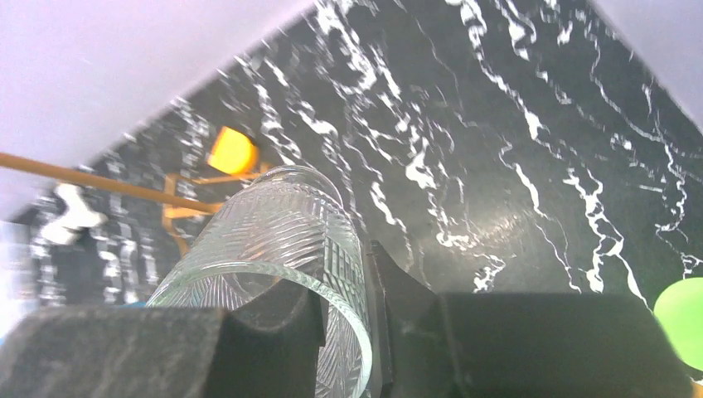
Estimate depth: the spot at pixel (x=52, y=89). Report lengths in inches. 18.3 inches
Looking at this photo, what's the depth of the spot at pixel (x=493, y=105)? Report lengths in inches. 15.2 inches
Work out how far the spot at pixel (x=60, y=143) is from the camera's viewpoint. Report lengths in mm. 546 millimeters
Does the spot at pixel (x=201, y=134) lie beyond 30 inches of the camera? no
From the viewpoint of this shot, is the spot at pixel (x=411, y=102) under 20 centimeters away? no
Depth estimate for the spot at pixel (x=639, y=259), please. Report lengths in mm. 314 millimeters
